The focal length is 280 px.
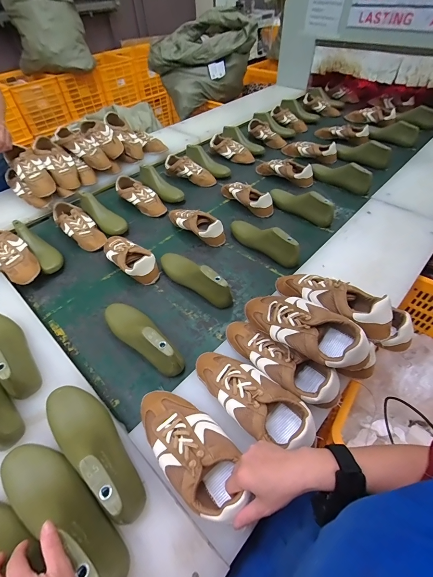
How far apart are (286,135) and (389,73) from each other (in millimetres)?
857

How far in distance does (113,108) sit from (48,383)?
155.1 cm

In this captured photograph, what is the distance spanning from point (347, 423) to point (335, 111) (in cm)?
171.9

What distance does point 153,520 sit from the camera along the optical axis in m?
0.416

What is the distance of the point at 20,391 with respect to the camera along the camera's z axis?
517mm

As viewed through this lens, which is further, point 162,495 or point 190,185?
point 190,185

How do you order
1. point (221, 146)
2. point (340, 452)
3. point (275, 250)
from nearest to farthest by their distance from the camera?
1. point (340, 452)
2. point (275, 250)
3. point (221, 146)

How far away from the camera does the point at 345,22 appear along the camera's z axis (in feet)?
4.983

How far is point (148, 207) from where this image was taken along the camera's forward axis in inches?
39.37

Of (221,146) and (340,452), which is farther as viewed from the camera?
(221,146)

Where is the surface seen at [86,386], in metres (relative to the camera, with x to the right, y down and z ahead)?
(-0.264, 0.199, 0.559)

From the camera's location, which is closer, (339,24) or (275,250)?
(275,250)

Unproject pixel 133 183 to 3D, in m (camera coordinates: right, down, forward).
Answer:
(-0.319, -0.401, 1.050)

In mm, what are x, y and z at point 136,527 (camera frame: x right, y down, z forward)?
(-120, 358, 412)

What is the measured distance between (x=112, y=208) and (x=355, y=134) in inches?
48.37

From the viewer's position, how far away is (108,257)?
814 mm

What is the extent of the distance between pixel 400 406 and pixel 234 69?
2117 mm

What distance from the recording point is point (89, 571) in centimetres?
32.4

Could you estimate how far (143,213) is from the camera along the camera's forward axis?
101.6 centimetres

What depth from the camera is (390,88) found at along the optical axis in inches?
68.34

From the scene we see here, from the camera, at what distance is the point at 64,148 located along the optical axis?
1073 mm

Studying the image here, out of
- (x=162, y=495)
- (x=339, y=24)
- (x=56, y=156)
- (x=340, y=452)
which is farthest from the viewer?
(x=339, y=24)

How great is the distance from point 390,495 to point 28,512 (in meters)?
0.471
